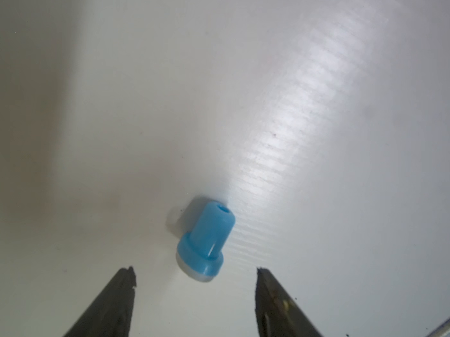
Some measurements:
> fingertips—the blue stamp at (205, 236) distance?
2.1 centimeters
